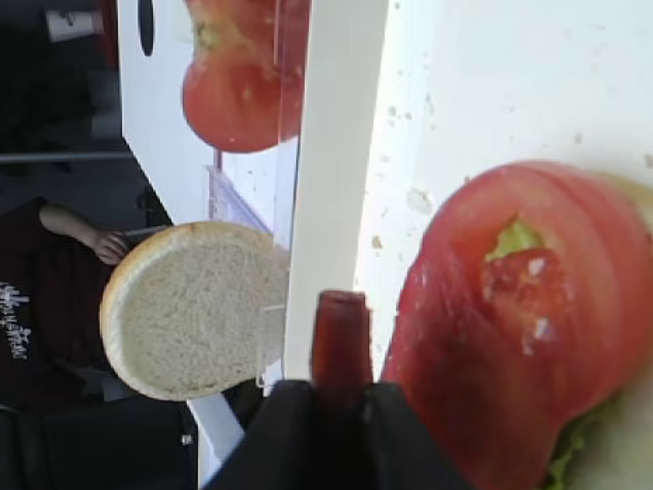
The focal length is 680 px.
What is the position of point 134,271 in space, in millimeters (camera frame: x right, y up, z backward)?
(-75, -10, -270)

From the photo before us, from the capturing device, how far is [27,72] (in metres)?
3.174

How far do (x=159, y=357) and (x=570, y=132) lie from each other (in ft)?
0.657

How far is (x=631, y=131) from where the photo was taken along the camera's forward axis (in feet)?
0.465

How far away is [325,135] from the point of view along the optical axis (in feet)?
0.788

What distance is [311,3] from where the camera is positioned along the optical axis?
0.727 ft

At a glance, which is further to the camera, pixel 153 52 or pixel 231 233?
pixel 153 52

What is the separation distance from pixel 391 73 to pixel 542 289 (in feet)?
0.377

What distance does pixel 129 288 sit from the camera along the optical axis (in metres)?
0.271

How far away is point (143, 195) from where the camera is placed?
372.0cm

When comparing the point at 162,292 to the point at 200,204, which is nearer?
the point at 162,292

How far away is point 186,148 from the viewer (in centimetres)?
50.2

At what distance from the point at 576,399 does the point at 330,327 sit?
1.98 inches

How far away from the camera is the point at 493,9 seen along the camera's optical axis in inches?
7.00

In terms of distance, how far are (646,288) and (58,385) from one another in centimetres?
215.8

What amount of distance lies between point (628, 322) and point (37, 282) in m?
2.044

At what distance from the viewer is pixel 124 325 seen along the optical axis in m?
0.278

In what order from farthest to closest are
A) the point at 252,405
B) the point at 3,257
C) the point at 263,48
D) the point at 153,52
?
1. the point at 3,257
2. the point at 153,52
3. the point at 252,405
4. the point at 263,48

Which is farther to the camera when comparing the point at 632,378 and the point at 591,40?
the point at 591,40

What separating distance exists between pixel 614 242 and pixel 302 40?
143mm

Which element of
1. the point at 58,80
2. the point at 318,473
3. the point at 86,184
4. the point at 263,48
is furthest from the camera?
the point at 86,184

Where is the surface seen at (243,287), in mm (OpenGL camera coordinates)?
(-36, -18, -298)

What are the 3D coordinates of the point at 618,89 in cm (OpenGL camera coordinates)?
(6.1, 3.3, -14.4)
